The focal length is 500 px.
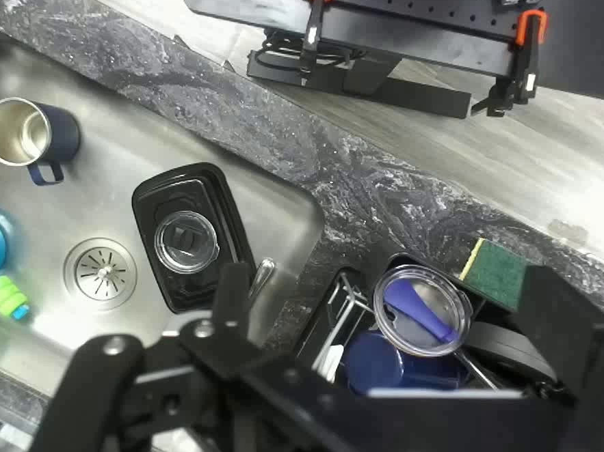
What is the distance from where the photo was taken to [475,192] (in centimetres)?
152.1

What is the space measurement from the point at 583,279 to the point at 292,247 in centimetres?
38.9

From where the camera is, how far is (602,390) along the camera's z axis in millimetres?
89

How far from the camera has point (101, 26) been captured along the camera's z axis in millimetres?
590

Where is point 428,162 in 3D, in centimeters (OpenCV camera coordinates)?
(37.6, -19.1, 149.8)

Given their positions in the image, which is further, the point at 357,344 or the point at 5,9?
the point at 5,9

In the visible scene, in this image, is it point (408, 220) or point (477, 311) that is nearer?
point (477, 311)

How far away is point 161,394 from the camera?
11.2 centimetres

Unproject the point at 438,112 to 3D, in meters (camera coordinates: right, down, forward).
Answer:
(0.384, -0.323, 1.423)

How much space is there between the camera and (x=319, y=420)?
0.081 meters

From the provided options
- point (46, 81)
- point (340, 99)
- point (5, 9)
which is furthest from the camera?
point (340, 99)

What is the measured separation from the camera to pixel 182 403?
115mm

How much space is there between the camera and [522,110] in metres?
1.485

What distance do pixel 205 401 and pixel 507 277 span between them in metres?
0.563

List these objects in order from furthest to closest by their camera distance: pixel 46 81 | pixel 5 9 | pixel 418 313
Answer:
pixel 46 81
pixel 5 9
pixel 418 313

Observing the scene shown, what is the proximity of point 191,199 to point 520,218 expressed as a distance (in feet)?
3.818

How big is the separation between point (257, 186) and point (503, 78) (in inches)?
14.37

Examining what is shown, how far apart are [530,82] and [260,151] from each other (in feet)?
1.069

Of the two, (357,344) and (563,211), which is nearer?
(357,344)

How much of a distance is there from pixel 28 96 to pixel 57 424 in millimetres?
783

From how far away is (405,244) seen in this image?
0.622 m

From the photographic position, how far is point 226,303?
130mm

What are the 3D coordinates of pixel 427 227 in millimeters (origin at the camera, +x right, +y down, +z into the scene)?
(154, 2, 620)
